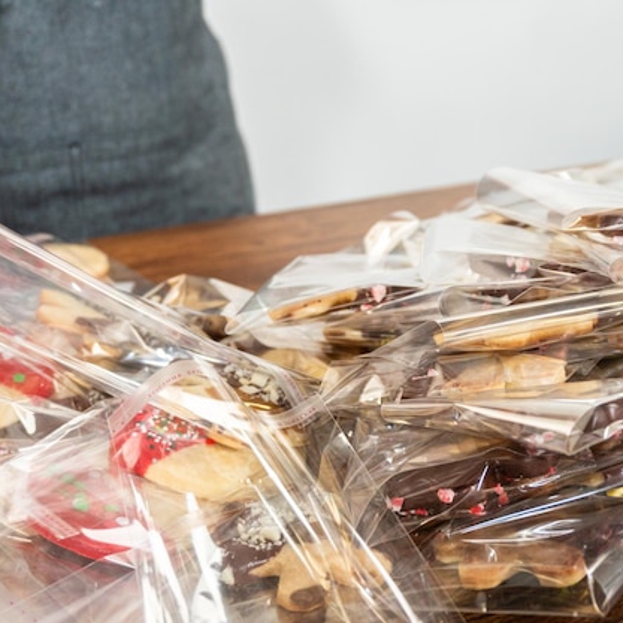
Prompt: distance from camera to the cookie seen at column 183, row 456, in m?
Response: About 0.661 m

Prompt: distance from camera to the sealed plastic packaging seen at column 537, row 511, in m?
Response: About 0.662 m

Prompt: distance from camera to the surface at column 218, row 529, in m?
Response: About 0.644 m

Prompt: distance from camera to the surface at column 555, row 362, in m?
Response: About 0.678 m

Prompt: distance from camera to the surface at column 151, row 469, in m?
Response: About 0.656 m

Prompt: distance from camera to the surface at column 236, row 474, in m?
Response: About 0.661 m

